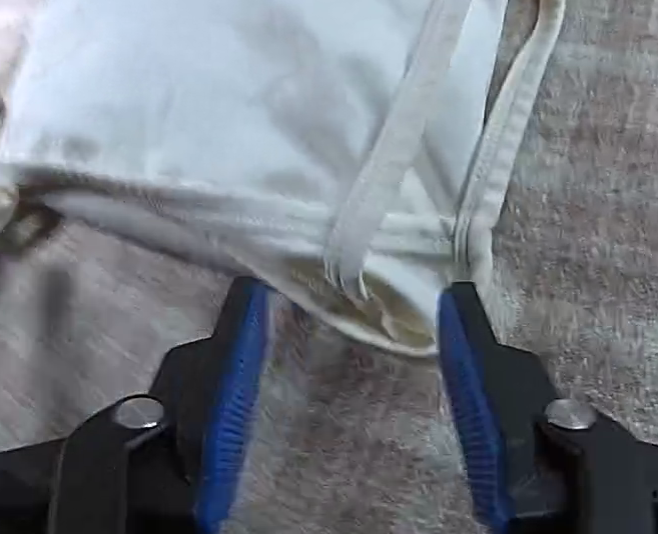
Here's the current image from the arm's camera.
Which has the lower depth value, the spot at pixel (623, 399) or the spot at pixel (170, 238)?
the spot at pixel (623, 399)
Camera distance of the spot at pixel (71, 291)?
23.8 cm
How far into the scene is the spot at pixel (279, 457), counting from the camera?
18.5 cm
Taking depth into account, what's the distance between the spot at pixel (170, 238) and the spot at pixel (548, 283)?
13.0 cm
